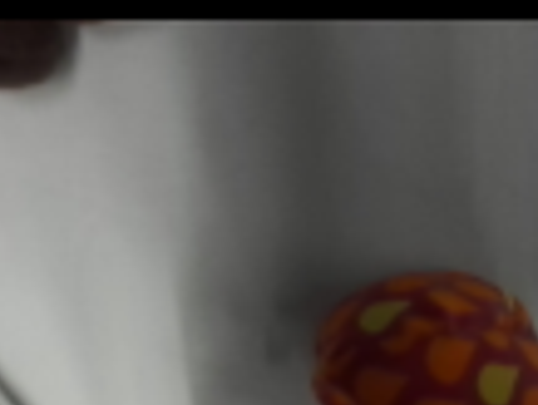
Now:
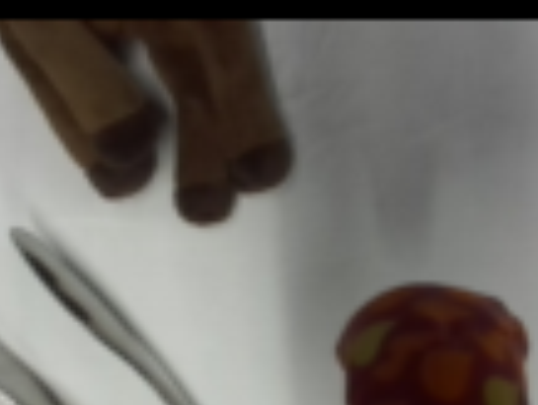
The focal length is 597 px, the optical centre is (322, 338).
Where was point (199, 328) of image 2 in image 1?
[23, 282]
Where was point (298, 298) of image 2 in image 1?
[195, 230]
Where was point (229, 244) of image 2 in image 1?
[64, 128]
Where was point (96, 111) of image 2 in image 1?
out of view
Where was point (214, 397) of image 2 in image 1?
[59, 401]
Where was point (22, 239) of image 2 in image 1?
out of view
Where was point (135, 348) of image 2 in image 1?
out of view
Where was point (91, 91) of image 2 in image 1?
out of view
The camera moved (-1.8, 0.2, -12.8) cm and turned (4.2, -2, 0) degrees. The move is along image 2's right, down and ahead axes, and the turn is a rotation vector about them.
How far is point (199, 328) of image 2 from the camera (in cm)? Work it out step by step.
Same point in image 1: (23, 282)
Lens distortion: small
With the camera's turn undone = (23, 282) rotated by (-4.2, 2, 0) degrees = (50, 326)
Parallax in x = 50 - 199 = -149 px
Pixels from centre = 50 - 322 = -272 px
Depth = (focal length * move right - pixels from centre * move ahead) / parallax = (597 * (-1.8) - (-272) * (-12.8)) / (-149) = (-1074.6 - 3481.6) / (-149) = -4556.2 / (-149) = 30.6 cm
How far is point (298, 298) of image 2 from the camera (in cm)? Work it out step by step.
Same point in image 1: (195, 230)
Lens distortion: small
With the camera's turn undone = (195, 230) rotated by (-4.2, 2, 0) degrees = (218, 275)
Parallax in x = 218 - 298 = -80 px
Pixels from centre = 218 - 322 = -104 px
Depth = (focal length * move right - pixels from centre * move ahead) / parallax = (597 * (-1.8) - (-104) * (-12.8)) / (-80) = (-1074.6 - 1331.2) / (-80) = -2405.8 / (-80) = 30.1 cm
